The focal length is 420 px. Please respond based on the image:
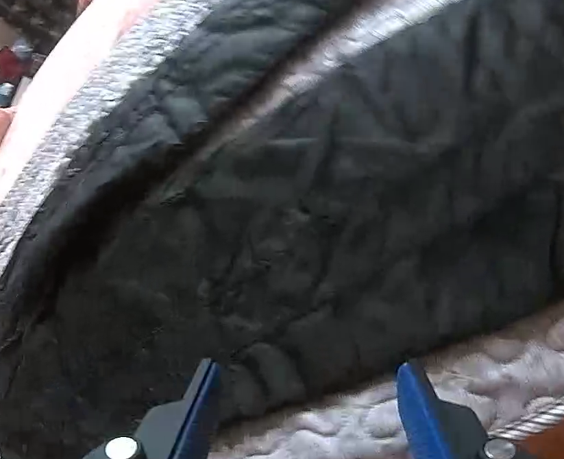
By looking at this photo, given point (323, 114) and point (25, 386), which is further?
point (25, 386)

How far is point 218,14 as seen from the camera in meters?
0.445

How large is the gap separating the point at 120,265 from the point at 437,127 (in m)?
0.283

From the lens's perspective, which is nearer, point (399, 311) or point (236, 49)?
point (399, 311)

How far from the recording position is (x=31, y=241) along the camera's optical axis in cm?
45.5

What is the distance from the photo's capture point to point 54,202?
0.460 m

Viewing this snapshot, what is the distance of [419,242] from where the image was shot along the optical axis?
0.699ft

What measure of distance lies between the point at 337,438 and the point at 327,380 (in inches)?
1.28

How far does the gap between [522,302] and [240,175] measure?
8.29 inches

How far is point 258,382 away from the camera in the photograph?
237 millimetres

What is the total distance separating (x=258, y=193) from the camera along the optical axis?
292 mm

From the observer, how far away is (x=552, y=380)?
6.15 inches

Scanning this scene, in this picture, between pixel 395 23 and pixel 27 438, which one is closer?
pixel 395 23

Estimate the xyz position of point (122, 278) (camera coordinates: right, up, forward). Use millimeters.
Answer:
(-141, -41, 352)

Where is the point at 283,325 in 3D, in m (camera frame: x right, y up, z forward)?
(0.001, -0.056, 0.242)

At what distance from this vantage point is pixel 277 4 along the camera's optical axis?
0.371 metres

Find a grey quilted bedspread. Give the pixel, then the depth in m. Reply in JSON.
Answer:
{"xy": [348, 454], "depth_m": 0.194}

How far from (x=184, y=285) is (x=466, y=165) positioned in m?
0.208
